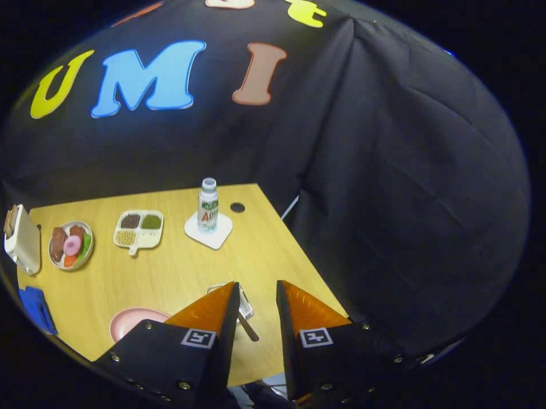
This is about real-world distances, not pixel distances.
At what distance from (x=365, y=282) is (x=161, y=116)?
3.495ft

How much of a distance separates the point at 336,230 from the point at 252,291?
52.4 cm

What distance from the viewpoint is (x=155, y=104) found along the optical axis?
1.357 ft

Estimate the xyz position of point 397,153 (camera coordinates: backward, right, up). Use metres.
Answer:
(-0.531, 0.446, 0.213)

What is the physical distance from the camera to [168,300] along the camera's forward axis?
13.43 inches

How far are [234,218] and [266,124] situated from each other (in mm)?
440

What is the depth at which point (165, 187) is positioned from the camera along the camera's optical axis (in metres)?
0.66

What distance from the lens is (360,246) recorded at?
71.0cm

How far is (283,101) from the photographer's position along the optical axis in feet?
2.06

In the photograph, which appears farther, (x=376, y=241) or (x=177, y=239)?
(x=376, y=241)

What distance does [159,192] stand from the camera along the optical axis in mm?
649

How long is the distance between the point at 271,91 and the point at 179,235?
66.4 cm

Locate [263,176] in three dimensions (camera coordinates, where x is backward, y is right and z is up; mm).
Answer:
(-856, -45, 147)

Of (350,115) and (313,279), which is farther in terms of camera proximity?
(350,115)

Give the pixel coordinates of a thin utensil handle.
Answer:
[249, 328]

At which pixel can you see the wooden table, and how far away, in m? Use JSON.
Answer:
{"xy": [165, 272], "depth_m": 0.401}

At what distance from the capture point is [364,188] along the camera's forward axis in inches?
26.55

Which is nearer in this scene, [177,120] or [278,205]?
[177,120]

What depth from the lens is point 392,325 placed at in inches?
19.81
